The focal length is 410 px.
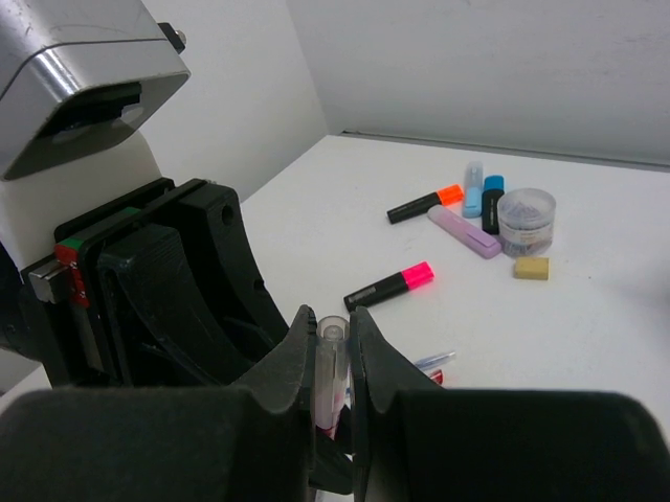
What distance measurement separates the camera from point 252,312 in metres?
0.154

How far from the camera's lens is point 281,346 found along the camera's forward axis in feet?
0.344

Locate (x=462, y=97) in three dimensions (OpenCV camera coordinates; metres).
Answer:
(0.206, -0.265, 0.693)

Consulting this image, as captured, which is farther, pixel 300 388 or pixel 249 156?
pixel 249 156

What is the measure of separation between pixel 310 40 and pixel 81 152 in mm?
827

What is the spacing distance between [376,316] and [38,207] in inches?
14.89

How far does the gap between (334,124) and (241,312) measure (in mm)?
858

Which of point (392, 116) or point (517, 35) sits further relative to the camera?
point (392, 116)

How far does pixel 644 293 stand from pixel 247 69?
0.728m

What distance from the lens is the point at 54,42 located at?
8.2cm

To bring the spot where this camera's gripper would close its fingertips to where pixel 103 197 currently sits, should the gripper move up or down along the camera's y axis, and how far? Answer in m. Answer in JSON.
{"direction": "up", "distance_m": 0.041}

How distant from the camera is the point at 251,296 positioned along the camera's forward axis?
15.6 cm

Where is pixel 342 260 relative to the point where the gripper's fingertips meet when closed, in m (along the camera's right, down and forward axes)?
(0.005, -0.014, 0.396)

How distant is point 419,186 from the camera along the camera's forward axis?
2.030 ft

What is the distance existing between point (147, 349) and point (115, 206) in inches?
1.82

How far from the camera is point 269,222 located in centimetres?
66.8

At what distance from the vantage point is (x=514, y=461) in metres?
0.030

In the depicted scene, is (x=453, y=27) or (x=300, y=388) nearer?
(x=300, y=388)

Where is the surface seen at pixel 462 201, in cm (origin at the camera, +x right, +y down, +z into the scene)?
(16.6, -7.2, 56.2)

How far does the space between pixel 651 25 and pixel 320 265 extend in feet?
1.596

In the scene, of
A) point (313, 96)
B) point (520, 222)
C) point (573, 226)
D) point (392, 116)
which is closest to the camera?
point (520, 222)

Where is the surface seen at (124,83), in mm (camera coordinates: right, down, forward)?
(-49, -38, 92)

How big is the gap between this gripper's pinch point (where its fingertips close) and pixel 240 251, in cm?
4.3

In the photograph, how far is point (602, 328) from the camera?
369 millimetres

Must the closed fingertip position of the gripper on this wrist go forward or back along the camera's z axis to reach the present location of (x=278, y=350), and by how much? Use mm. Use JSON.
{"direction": "back", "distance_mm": 47}

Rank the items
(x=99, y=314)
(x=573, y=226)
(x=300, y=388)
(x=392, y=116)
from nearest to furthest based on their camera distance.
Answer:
(x=300, y=388)
(x=99, y=314)
(x=573, y=226)
(x=392, y=116)

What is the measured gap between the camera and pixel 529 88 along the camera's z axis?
0.611 m
